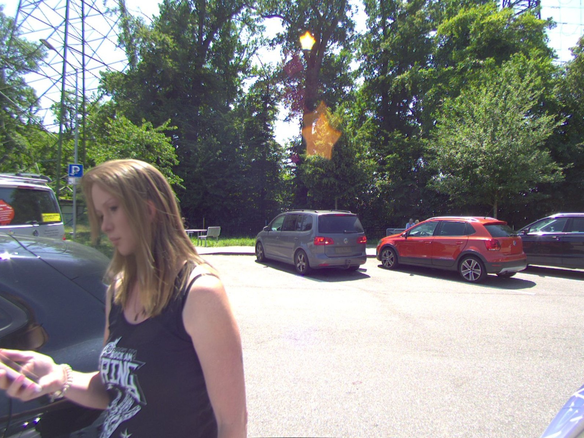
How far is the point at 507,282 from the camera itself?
8129 millimetres

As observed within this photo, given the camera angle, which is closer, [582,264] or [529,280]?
[529,280]

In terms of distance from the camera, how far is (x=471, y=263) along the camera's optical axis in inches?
326

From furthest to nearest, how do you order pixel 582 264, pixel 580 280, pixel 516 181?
1. pixel 516 181
2. pixel 582 264
3. pixel 580 280

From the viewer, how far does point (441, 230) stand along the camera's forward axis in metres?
9.09

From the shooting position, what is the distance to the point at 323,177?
18070 millimetres

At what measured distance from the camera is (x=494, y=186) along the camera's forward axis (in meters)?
17.9

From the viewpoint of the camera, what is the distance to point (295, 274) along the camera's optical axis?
905cm

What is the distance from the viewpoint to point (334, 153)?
17963mm

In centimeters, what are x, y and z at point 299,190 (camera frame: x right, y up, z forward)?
(61, 202, 2652)

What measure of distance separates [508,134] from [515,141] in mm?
483

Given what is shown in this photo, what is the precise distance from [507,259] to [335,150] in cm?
1073

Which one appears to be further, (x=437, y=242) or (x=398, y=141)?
(x=398, y=141)

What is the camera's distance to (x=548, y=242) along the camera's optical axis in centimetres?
949

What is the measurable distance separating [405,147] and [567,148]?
9186 millimetres

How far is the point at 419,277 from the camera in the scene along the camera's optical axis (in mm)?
8734

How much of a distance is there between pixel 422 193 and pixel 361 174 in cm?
805

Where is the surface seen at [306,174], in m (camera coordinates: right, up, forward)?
(0.79, 2.25, 19.05)

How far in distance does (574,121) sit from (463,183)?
986cm

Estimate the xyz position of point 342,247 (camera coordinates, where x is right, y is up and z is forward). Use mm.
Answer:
(1276, -681, 8922)

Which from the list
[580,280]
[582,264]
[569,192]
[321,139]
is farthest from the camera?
[569,192]

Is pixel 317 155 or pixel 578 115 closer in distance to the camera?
pixel 317 155

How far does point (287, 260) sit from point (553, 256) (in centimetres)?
693
